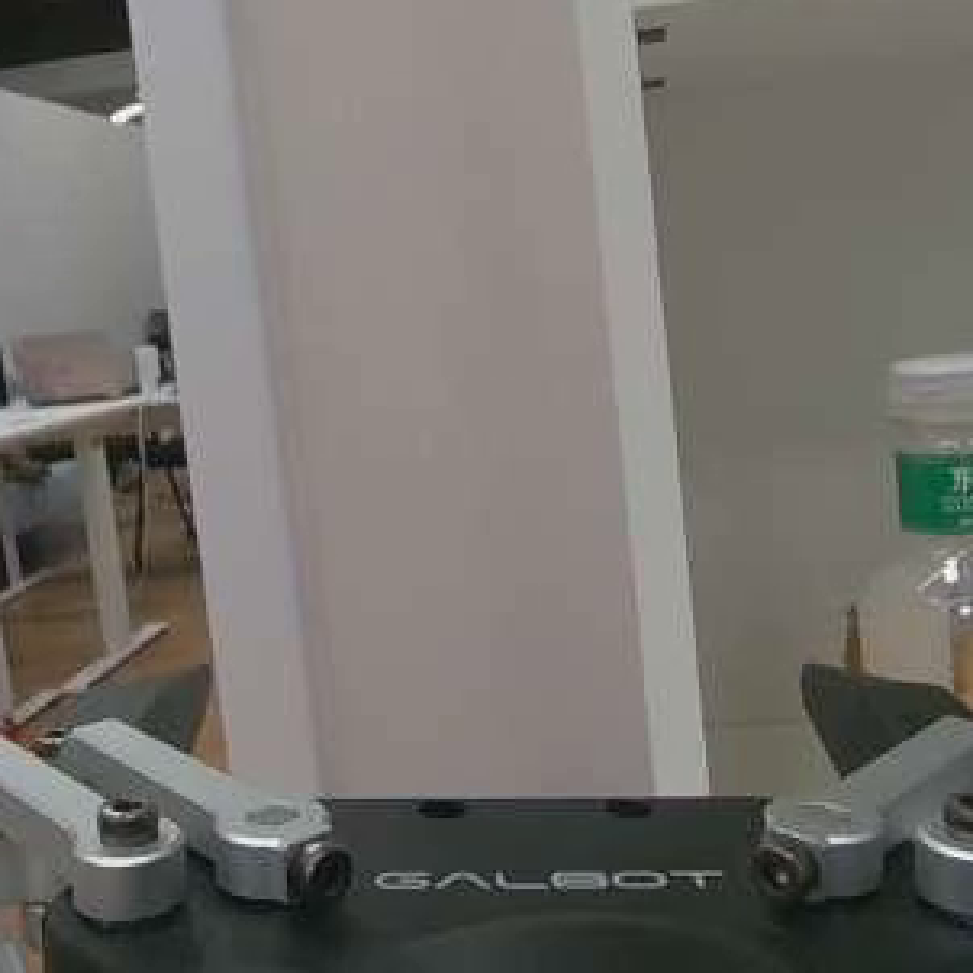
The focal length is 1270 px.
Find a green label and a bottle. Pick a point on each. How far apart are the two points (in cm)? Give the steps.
Green label: at (948, 494), depth ≈ 41.9 cm
Bottle: at (964, 613), depth ≈ 41.3 cm
Offset across the image ≈ 3.9 cm
Depth offset = 41.9 − 41.3 = 0.6 cm
Total distance = √(offset across the image² + depth offset²) = √(3.9² + 0.6²) = 3.9 cm
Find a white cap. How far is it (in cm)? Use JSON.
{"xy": [942, 388], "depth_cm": 41.8}
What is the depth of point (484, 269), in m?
0.668
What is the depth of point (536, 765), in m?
0.696
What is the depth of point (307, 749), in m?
0.708
